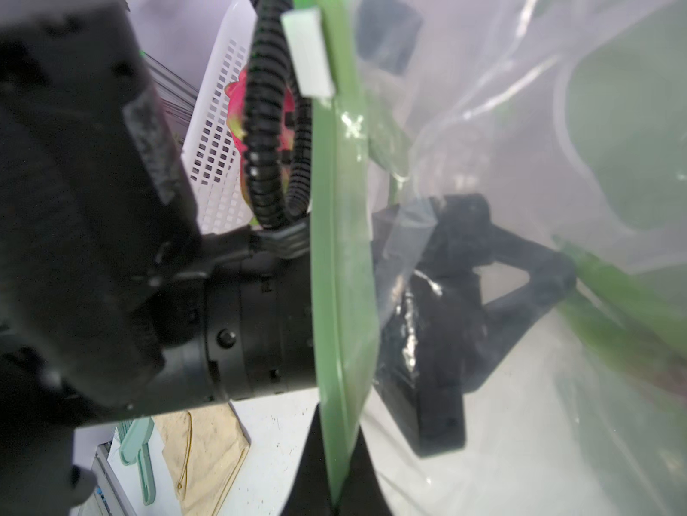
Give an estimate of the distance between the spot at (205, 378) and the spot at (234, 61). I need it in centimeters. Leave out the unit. 43.2
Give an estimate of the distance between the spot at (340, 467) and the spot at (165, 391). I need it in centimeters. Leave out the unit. 5.6
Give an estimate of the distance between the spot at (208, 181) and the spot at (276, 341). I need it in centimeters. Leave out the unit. 34.2
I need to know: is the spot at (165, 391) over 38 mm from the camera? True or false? true
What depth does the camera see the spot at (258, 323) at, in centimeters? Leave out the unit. 8.7
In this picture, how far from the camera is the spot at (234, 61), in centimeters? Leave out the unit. 38.9
